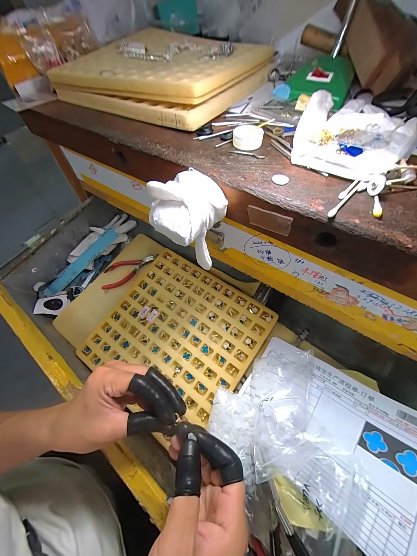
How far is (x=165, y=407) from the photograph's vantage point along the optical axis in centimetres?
22.2

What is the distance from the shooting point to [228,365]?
0.329 metres

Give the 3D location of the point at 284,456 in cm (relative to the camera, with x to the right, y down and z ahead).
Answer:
(9.4, 22.1, 25.8)

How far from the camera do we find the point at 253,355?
32.7 cm

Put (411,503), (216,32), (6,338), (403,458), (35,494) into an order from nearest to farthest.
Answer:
(411,503) < (403,458) < (35,494) < (216,32) < (6,338)

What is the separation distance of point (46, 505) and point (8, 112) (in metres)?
2.787

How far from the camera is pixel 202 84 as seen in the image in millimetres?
233

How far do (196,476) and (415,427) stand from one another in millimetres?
246

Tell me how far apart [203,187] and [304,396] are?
0.967ft

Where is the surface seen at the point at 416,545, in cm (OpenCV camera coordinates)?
(18.4, 23.6, 18.4)

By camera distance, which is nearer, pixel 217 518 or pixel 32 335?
pixel 217 518

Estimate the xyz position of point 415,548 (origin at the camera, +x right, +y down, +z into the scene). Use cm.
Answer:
(18.2, 23.8, 18.3)

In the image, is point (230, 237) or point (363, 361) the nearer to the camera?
point (230, 237)

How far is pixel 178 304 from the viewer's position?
386 mm

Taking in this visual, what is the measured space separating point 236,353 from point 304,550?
204 mm

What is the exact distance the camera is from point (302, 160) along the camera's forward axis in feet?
0.681

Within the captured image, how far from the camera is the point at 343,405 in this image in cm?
27.0

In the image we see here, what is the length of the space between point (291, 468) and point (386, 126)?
0.407 m

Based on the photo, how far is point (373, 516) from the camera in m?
0.209

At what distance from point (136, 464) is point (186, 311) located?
8.37 inches

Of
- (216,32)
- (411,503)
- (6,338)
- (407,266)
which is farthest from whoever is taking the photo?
(6,338)

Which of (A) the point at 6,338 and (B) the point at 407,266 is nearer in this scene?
(B) the point at 407,266

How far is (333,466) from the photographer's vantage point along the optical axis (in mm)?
242
